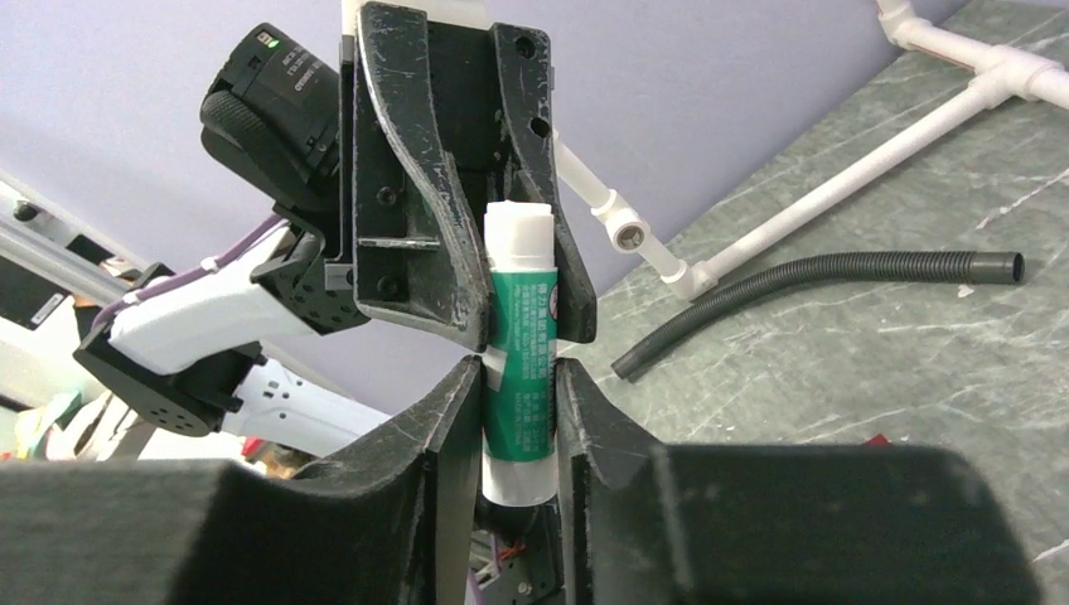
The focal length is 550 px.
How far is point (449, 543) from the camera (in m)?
0.10
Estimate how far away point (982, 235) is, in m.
0.46
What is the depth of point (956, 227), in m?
0.48
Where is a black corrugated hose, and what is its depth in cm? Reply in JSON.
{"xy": [937, 267], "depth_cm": 44.8}
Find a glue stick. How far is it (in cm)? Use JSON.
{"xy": [517, 221], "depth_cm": 13.3}
